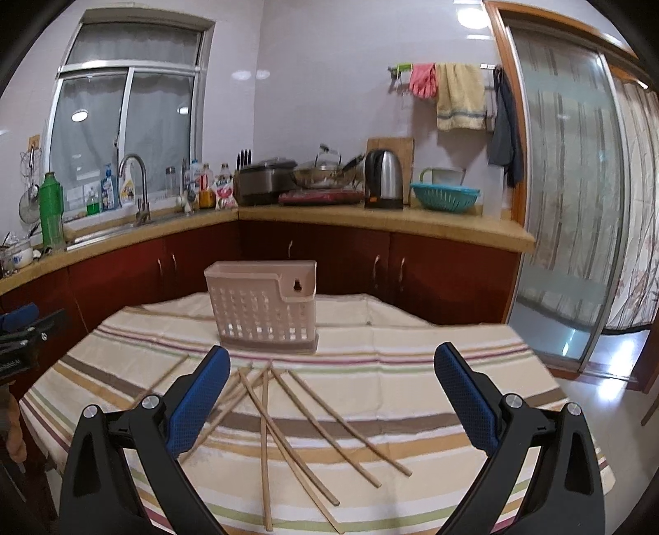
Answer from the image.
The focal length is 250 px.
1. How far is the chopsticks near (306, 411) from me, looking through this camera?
Somewhere near 0.294 meters.
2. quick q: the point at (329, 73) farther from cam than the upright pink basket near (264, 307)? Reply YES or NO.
YES.
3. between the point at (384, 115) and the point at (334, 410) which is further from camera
The farther one is the point at (384, 115).
